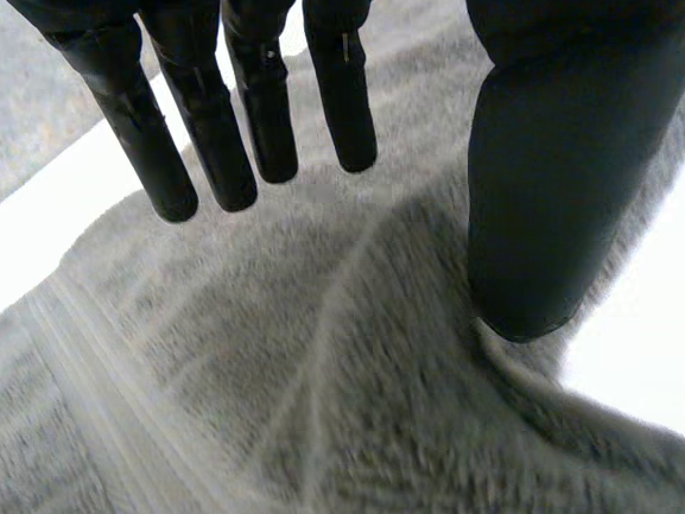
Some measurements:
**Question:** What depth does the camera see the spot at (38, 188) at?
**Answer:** approx. 20.4 in

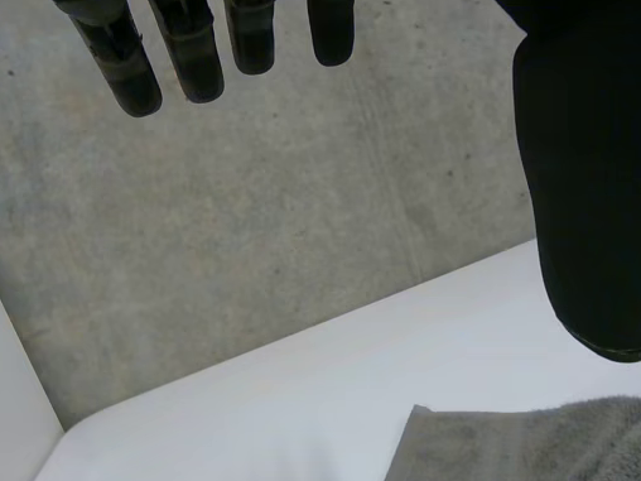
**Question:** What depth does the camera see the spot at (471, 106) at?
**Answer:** approx. 30.5 in

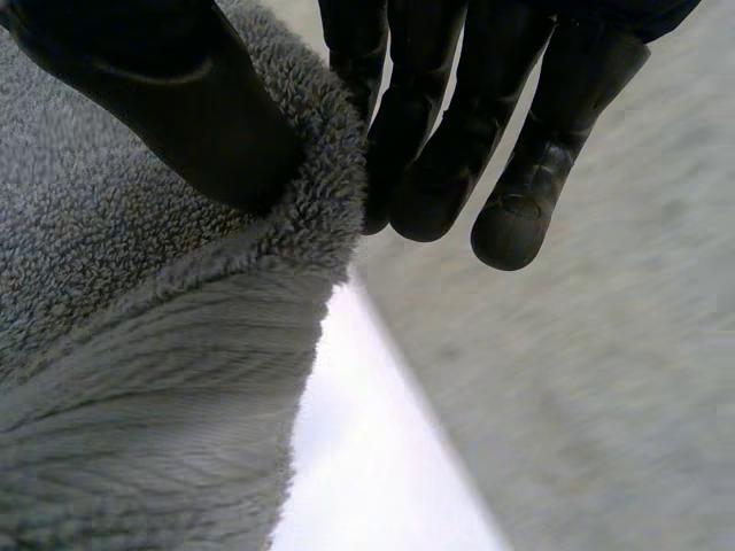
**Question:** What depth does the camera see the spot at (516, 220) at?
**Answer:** approx. 4.2 in

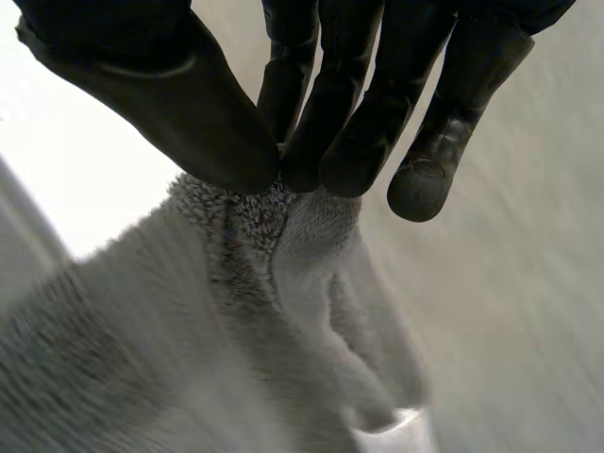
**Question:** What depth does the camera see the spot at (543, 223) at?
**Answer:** approx. 20.7 in

